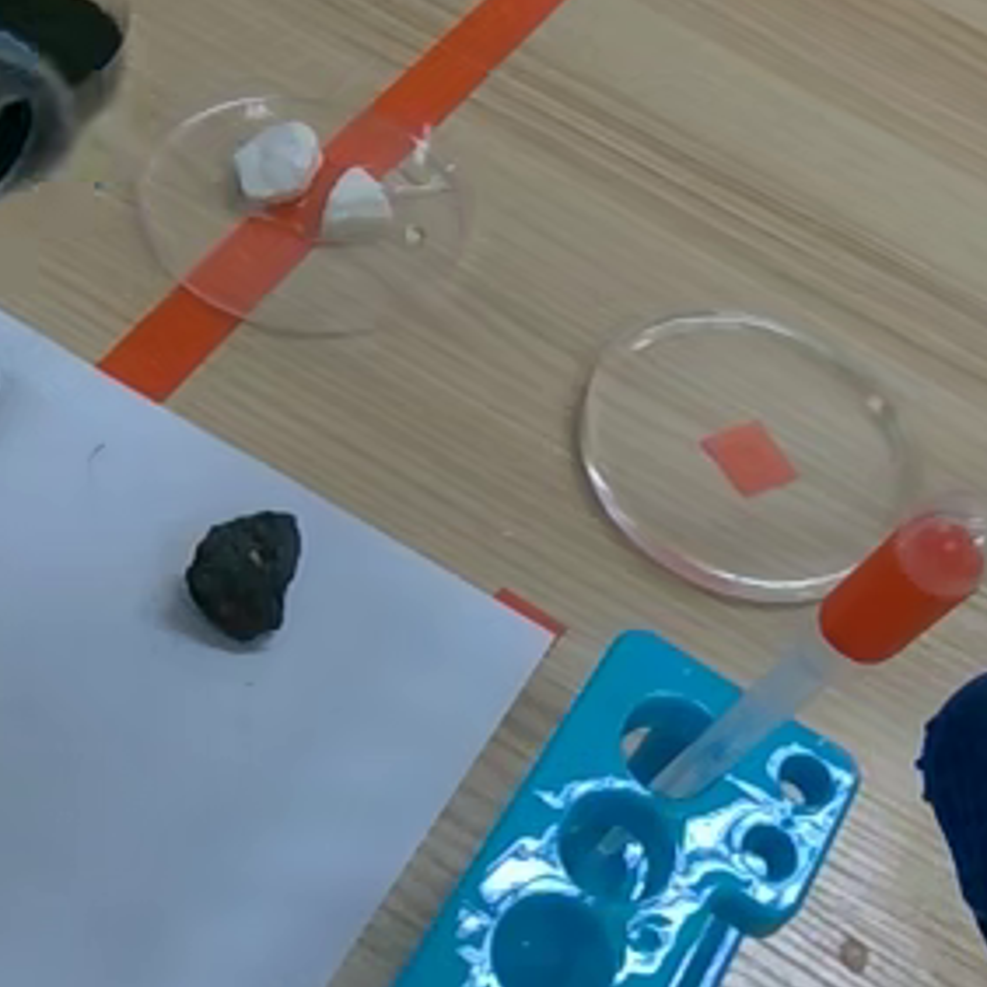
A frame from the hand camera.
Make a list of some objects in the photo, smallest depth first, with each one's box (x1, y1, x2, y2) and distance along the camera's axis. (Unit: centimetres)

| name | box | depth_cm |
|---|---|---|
| black rock | [186, 511, 301, 640] | 30.3 |
| clear petri dish | [136, 94, 469, 336] | 36.8 |
| clear petri dish | [578, 312, 920, 602] | 37.0 |
| white rock | [234, 122, 322, 206] | 37.0 |
| white rock | [318, 168, 392, 242] | 37.0 |

